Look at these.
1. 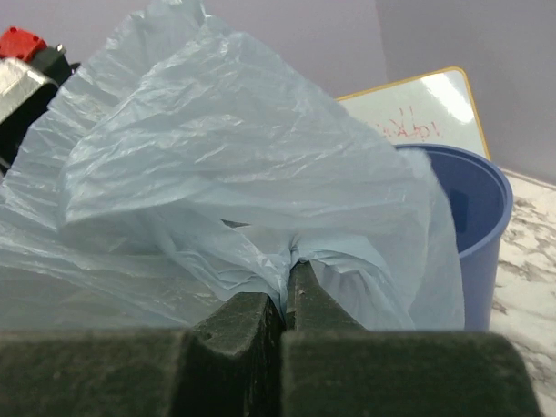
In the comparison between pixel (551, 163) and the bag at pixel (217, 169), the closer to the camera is the bag at pixel (217, 169).
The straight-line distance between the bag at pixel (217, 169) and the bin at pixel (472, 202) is 44.2 centimeters.
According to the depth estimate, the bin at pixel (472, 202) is 49.4 centimeters from the camera.
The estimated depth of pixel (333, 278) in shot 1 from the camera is 13.3 centimeters.
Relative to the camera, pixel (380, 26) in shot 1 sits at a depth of 100.0 centimeters.
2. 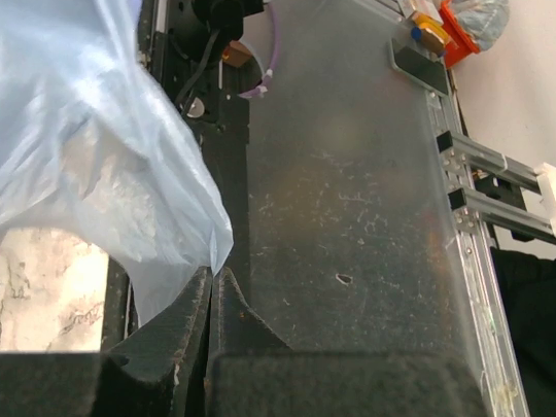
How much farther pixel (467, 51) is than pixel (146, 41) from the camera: 182.3 centimeters.
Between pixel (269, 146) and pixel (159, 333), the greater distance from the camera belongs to pixel (269, 146).
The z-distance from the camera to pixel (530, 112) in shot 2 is 226.0 centimeters.
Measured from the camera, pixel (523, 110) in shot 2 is 229.3 centimeters away.
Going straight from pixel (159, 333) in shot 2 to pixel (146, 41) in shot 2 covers 49.2 centimeters.
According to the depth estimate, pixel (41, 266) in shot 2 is 35.0 centimeters from the camera.
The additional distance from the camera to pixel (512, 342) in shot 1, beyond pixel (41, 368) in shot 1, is 51.0 centimeters.
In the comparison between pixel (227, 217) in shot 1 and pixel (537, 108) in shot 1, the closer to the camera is pixel (227, 217) in shot 1.
